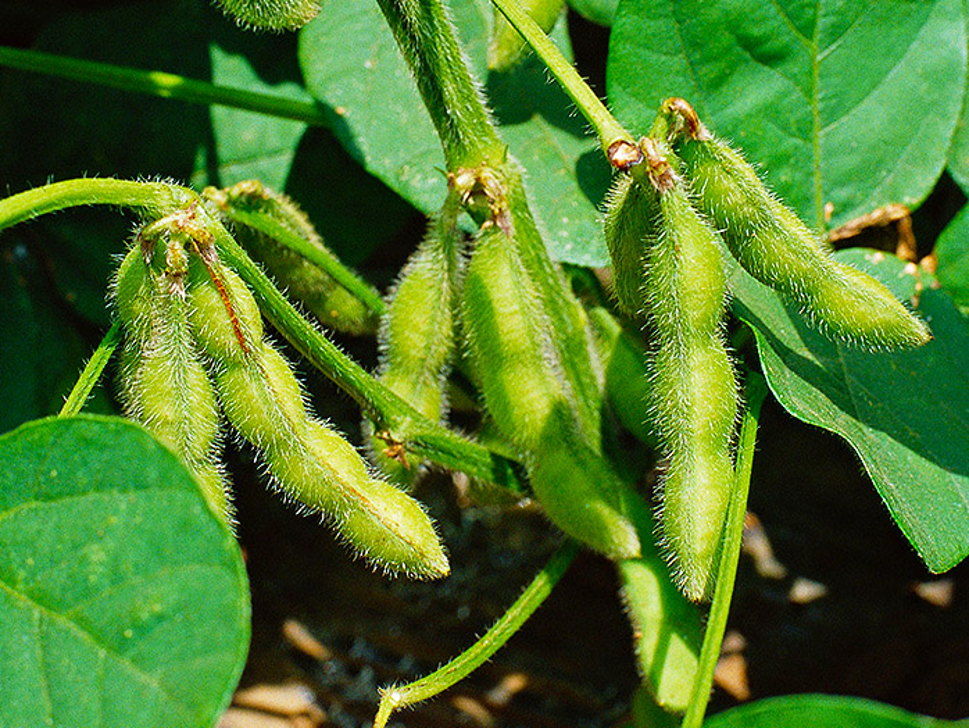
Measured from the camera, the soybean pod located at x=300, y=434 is 0.184 metres away.
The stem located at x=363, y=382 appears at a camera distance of 0.200 metres.
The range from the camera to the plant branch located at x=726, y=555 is 0.179 metres.
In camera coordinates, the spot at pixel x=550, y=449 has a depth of 0.200 metres.
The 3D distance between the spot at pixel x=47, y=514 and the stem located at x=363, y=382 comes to 0.050 metres.
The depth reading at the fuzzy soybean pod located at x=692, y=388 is 0.184 metres.
